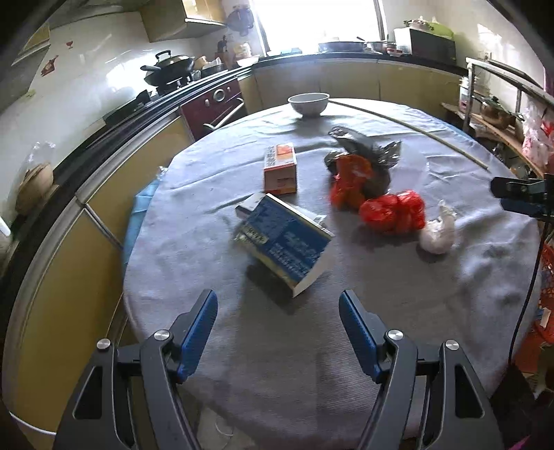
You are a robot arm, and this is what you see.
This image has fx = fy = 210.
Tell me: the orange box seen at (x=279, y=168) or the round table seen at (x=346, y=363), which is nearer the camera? The round table.
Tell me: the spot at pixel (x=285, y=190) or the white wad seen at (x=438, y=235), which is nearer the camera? The white wad seen at (x=438, y=235).
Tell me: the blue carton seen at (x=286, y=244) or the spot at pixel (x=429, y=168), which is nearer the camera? The blue carton seen at (x=286, y=244).
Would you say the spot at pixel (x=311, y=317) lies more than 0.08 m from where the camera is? Yes.
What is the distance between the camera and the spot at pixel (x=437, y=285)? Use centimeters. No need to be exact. 17 cm.
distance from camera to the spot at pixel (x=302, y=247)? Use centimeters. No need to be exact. 18 cm.
